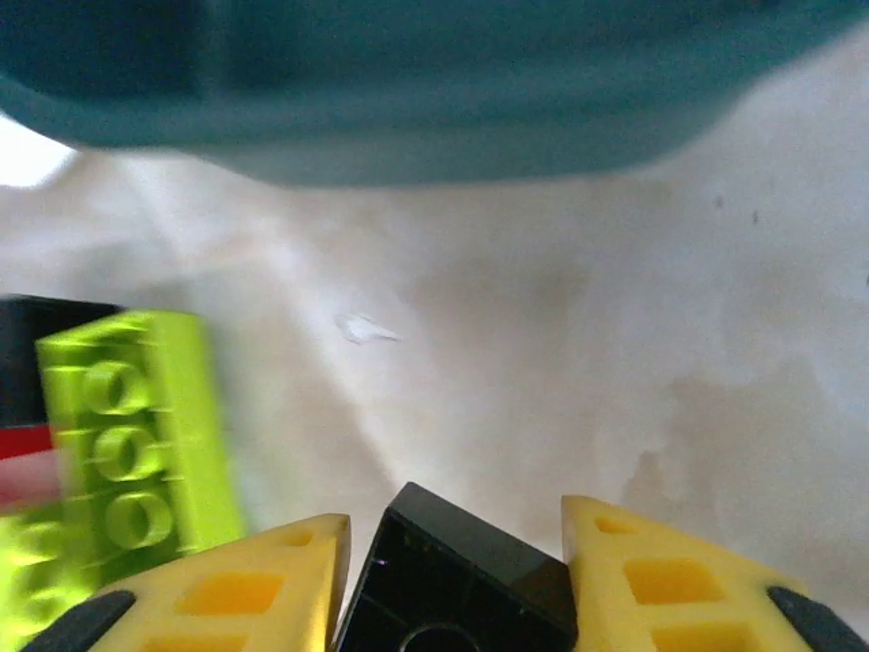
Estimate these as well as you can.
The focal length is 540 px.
Input: Reading this photo right to left, which comes first, the lime green brick at <129, 435> or the black brick at <448, 557>?
Output: The black brick.
Input: If this picture were rotated 180 degrees, would the black brick at <448, 557> end up to the right or left of the lime green brick at <129, 435>?
Output: Left.
